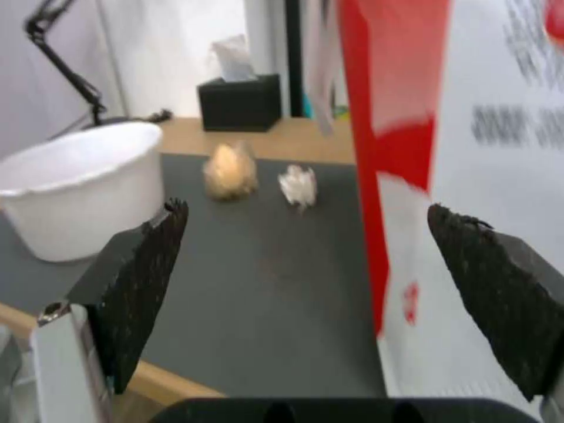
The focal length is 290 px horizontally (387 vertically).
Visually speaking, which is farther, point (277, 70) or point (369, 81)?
point (277, 70)

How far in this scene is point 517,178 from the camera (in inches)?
5.14

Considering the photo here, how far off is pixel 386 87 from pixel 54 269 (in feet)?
1.433

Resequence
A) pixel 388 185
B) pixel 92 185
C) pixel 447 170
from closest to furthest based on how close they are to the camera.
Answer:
pixel 447 170, pixel 388 185, pixel 92 185

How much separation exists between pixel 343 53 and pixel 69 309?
211 millimetres

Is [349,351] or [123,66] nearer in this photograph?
[349,351]

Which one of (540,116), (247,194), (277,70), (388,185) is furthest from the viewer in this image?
(277,70)

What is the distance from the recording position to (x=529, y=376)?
7.6 cm

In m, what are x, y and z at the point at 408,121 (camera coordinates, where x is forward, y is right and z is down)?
(0.155, 0.067, -0.036)

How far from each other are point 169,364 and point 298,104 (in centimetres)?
81.1

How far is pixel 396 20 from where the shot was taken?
0.503ft

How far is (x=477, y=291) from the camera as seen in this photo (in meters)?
0.092

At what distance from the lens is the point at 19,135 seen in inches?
41.91

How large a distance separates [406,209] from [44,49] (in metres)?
1.095

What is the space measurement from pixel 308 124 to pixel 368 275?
0.495 meters

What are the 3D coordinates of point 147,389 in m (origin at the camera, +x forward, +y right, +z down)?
(0.262, -0.126, 0.123)

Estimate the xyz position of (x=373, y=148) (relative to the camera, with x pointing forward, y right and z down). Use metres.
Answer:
(0.187, 0.058, -0.031)

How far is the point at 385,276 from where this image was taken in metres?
0.199

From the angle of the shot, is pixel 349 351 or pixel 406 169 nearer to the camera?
pixel 406 169

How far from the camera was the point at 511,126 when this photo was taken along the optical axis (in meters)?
0.126

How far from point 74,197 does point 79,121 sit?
102.6 centimetres

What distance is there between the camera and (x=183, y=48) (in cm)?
91.3

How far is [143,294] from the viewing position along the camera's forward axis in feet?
0.284
